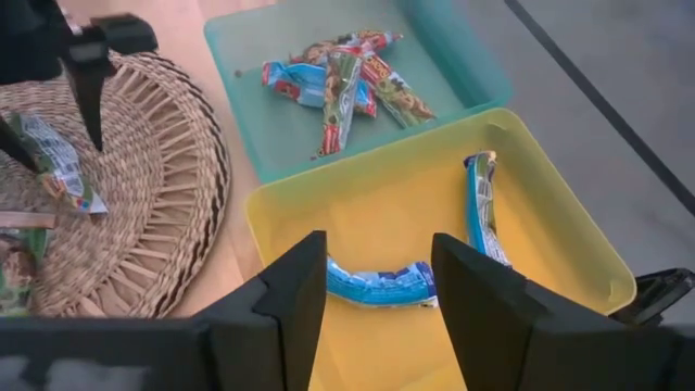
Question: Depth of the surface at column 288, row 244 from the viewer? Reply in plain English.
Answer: The surface at column 288, row 244 sits 31.8 cm from the camera.

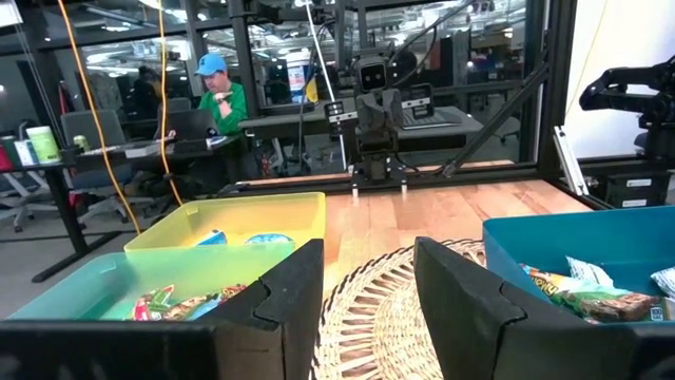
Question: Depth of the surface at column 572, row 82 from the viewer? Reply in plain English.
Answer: The surface at column 572, row 82 sits 70.2 cm from the camera.

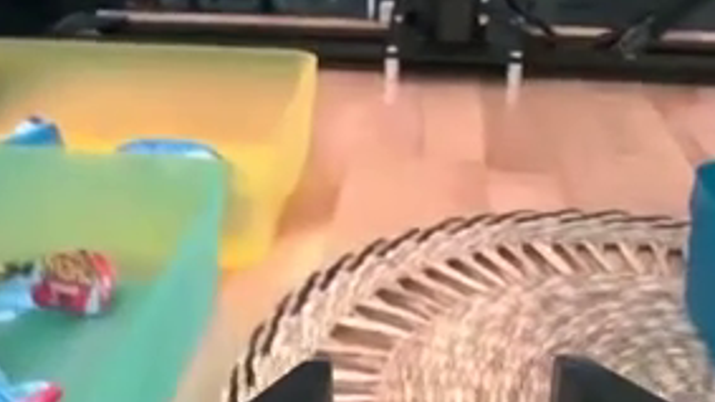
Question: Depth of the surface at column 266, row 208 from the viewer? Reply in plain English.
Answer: The surface at column 266, row 208 sits 45.8 cm from the camera.

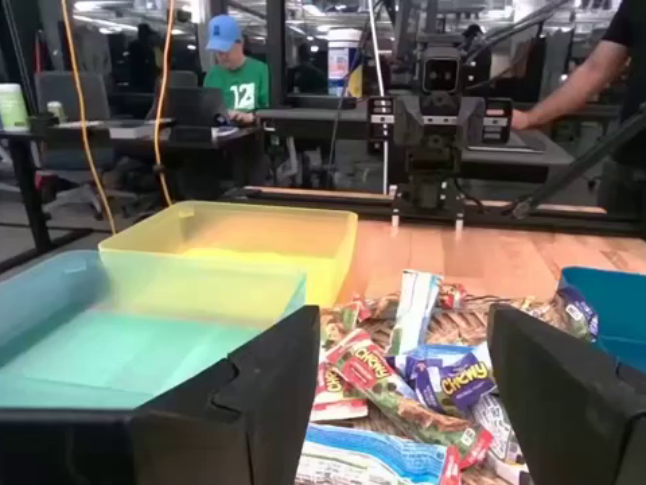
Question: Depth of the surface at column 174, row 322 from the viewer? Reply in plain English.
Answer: The surface at column 174, row 322 sits 44.8 cm from the camera.

